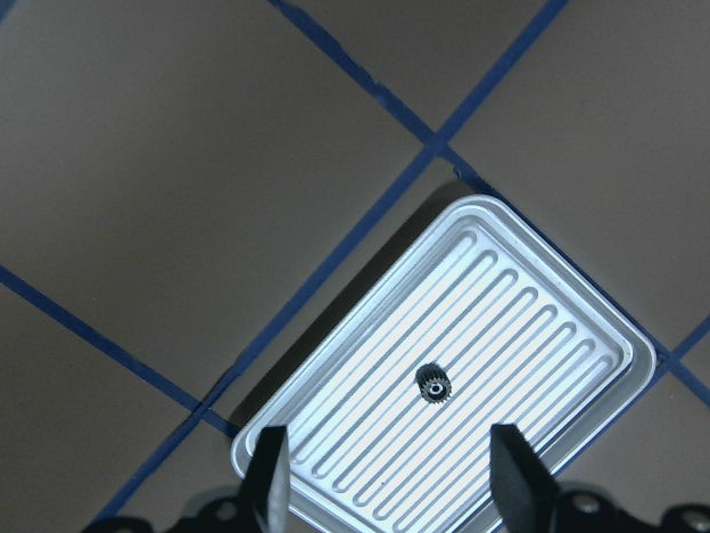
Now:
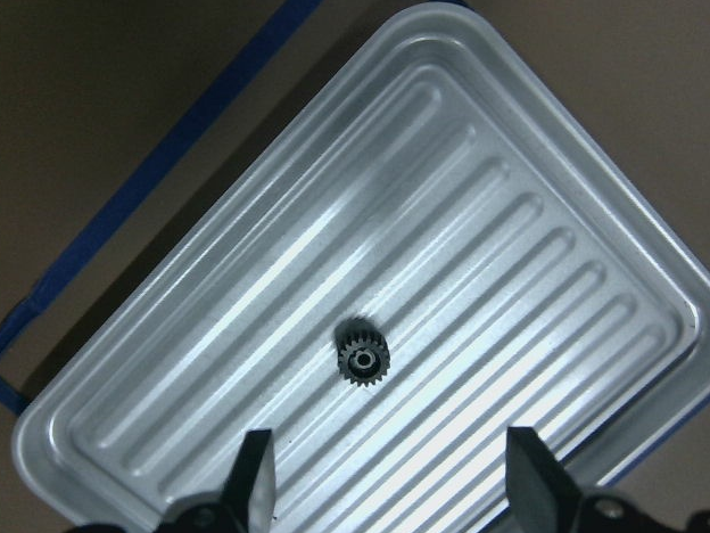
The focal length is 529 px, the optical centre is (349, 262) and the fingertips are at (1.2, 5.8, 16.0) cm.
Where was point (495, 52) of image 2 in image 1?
[510, 217]
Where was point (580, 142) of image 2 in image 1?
[559, 261]
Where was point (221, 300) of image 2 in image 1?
[348, 360]
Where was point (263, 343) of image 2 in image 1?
[373, 383]
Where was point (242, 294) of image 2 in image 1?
[361, 356]
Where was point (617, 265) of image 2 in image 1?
[582, 323]
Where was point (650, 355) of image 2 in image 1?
[604, 372]
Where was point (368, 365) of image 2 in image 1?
[438, 391]
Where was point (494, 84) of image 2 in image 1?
[509, 232]
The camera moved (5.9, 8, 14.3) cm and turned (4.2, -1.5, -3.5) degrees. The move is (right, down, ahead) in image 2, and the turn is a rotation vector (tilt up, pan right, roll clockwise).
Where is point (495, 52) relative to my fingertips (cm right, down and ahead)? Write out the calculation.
Same point in image 1: (510, 217)
Lens distortion: small
With the camera's turn undone = (510, 217) rotated by (-4.2, 1.5, 3.5) degrees = (526, 266)
Shift in y = 266 − 52 = 214 px
Pixels from centre = 266 − 262 = 4 px
Depth = (focal length × move down − pixels from centre × move ahead) ÷ shift = (529 × 8 − 4 × 14.3) ÷ 214 = (4232 − 57.2) ÷ 214 = 4174.8 ÷ 214 = 19.5 cm
Right of the camera = (x − centre x) × depth ÷ focal length = (495 − 349) × 19.5 ÷ 529 = 5.4 cm
Down from the camera = (y − centre y) × depth ÷ focal length = (52 − 262) × 19.5 ÷ 529 = -7.7 cm
From the fingertips = (right, down, depth) − fingertips = (5.4, -7.7, 19.5) − (1.2, 5.8, 16.0) = (4.2, -13.5, 3.5) cm
Is that point where the fingertips would close? no
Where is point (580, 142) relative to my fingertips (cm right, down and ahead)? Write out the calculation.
Same point in image 1: (559, 261)
Lens distortion: small
With the camera's turn undone = (559, 261) rotated by (-4.2, 1.5, 3.5) degrees = (574, 313)
Shift in y = 313 − 142 = 171 px
Pixels from centre = 313 − 262 = 51 px
Depth = (focal length × move down − pixels from centre × move ahead) ÷ shift = (529 × 8 − 51 × 14.3) ÷ 171 = (4232 − 729.3) ÷ 171 = 3502.7 ÷ 171 = 20.5 cm
Right of the camera = (x − centre x) × depth ÷ focal length = (580 − 349) × 20.5 ÷ 529 = 9.0 cm
Down from the camera = (y − centre y) × depth ÷ focal length = (142 − 262) × 20.5 ÷ 529 = -4.7 cm
From the fingertips = (right, down, depth) − fingertips = (9.0, -4.7, 20.5) − (1.2, 5.8, 16.0) = (7.8, -10.5, 4.5) cm
Is that point where the fingertips would close? no
